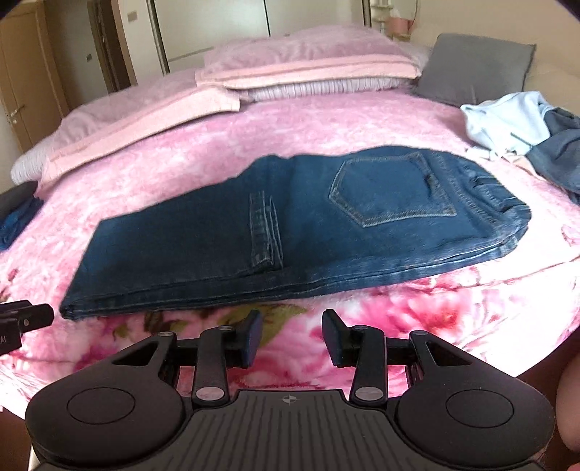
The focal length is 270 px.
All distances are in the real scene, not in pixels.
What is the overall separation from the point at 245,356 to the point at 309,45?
0.965 metres

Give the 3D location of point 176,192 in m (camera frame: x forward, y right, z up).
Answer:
(0.447, -0.202, 0.104)

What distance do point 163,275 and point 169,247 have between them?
4.3 centimetres

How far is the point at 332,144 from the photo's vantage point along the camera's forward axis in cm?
51.1

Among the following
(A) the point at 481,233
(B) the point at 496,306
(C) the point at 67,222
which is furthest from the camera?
(C) the point at 67,222

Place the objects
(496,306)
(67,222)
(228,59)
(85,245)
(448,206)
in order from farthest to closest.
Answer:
(228,59) > (67,222) > (85,245) > (448,206) > (496,306)

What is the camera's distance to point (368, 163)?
32.8 centimetres

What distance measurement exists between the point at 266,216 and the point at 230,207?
5.2 cm

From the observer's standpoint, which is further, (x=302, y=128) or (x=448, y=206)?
(x=302, y=128)

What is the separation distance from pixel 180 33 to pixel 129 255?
7.258 ft

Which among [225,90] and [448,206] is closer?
[448,206]

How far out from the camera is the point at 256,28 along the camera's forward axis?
1.626 m

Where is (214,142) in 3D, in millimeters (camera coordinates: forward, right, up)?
(609, -186, 265)

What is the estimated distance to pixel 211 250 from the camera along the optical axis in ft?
0.914

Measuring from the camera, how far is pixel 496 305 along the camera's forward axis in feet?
0.654

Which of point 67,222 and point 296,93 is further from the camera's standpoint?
point 296,93

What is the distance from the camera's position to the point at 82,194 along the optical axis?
0.545m

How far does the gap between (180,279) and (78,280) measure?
17.2cm

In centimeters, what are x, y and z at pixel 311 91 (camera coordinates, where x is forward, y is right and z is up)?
(80.2, 7.3, 54.2)

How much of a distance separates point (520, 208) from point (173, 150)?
724mm

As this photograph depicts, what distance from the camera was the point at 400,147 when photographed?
13.74 inches

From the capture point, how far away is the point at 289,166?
0.372 metres

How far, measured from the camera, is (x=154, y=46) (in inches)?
55.17
